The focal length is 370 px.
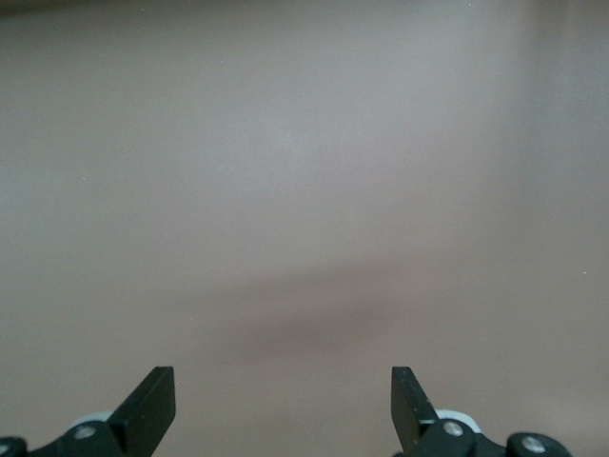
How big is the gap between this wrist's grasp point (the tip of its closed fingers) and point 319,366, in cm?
50.0

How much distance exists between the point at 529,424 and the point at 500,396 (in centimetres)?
7.7

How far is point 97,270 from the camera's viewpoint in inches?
24.06

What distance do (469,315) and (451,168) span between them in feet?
0.824

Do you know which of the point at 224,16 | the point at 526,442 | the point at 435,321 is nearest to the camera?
the point at 526,442

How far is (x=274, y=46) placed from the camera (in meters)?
0.576

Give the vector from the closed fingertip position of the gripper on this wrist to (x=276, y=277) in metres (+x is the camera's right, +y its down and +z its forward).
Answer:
(-0.041, 0.013, 0.452)

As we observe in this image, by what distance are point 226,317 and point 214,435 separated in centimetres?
21.7

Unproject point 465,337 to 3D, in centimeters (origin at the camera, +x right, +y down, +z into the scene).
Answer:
(27.3, 18.1, 63.3)

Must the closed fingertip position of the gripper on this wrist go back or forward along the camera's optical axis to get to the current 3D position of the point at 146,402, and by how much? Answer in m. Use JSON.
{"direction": "back", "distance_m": 0.041}

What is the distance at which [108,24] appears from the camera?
1.866 ft

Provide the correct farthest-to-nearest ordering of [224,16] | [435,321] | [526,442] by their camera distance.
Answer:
[435,321] > [224,16] > [526,442]

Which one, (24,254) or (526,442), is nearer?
(526,442)

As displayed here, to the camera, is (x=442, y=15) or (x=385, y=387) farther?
(x=385, y=387)

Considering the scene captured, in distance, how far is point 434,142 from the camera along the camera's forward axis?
59.7cm

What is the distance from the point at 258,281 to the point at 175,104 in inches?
12.38

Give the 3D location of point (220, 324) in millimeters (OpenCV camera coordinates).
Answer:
(-148, 155, 624)

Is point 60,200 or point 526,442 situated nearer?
point 526,442

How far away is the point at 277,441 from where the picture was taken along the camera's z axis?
648 millimetres

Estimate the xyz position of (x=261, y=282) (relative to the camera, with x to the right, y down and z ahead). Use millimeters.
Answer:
(-77, 83, 617)

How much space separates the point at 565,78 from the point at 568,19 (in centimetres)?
8.9

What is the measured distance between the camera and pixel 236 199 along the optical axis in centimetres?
60.2

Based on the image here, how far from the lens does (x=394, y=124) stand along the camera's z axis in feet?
1.943

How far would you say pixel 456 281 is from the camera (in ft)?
2.041

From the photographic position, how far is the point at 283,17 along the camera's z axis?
57.2cm

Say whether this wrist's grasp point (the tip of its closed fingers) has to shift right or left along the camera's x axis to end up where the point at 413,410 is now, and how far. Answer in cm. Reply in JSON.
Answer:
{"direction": "right", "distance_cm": 4.4}

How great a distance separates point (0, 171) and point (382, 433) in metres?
0.778
